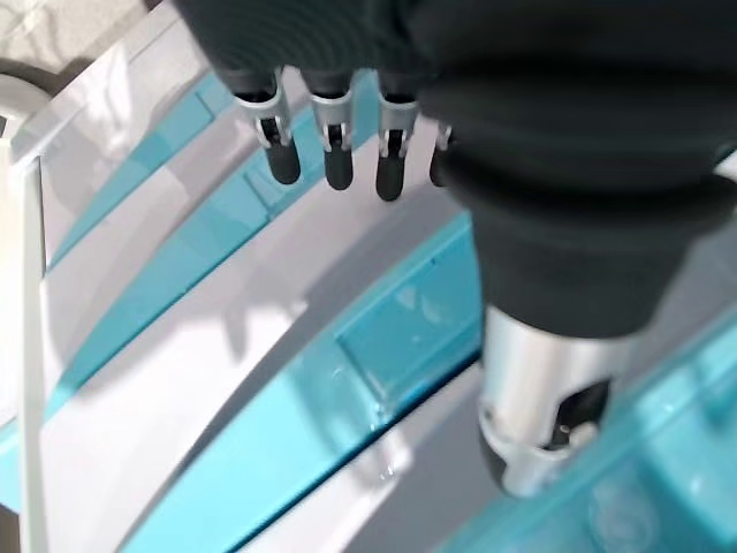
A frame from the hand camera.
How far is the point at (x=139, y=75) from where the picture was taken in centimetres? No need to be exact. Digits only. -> 39
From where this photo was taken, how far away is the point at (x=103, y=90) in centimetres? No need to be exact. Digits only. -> 41
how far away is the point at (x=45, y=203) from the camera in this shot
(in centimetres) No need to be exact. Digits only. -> 36
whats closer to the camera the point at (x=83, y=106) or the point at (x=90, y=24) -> point at (x=83, y=106)
